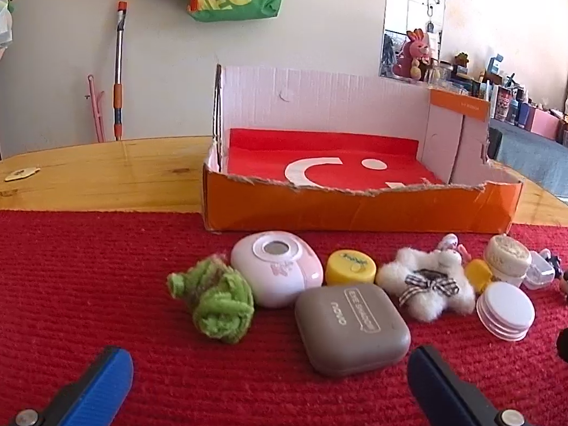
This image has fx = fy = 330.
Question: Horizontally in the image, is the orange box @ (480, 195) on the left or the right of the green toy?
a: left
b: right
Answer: b

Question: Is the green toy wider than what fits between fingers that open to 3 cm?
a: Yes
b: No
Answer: a

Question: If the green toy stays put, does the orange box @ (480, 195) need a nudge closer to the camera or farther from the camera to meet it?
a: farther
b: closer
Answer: b

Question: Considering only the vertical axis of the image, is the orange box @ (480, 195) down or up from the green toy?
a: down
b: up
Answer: b

